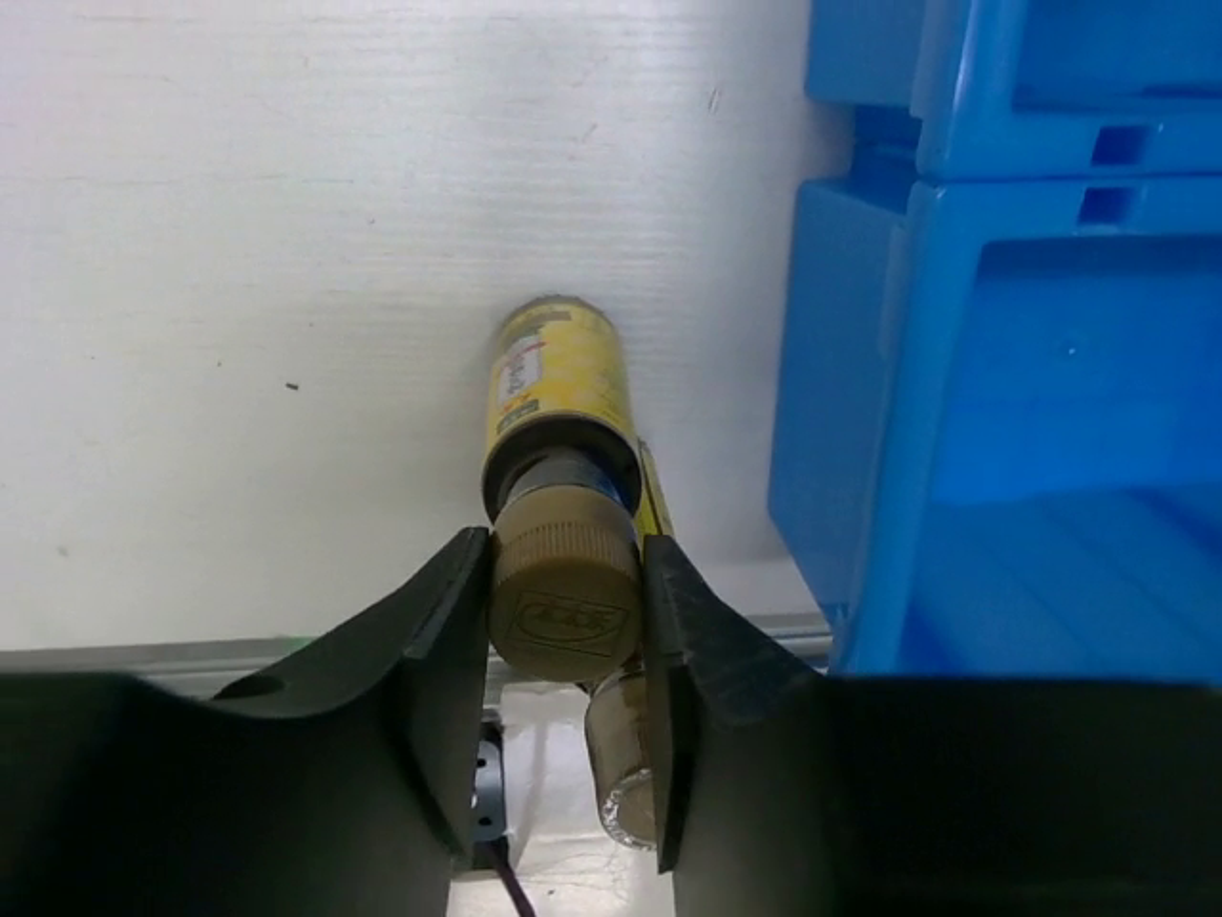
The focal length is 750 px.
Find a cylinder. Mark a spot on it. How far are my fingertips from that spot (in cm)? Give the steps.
Where the fingertips would meet: pixel (569, 550), depth: about 14.9 cm
Cylinder: pixel (562, 467), depth: about 15.5 cm
Forward = object depth - fingertip depth = 15.5 - 14.9 = 0.6 cm
Right of the fingertips: about -0.2 cm
Down from the fingertips: about -1.6 cm
Straight-line distance = sqrt(forward^2 + right^2 + down^2) = sqrt(0.6^2 + (-0.2)^2 + (-1.6)^2) = 1.7 cm
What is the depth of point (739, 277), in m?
0.26
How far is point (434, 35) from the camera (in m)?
0.22
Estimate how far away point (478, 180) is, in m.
0.24
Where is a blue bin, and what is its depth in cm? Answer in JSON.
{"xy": [982, 86], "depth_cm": 13.4}
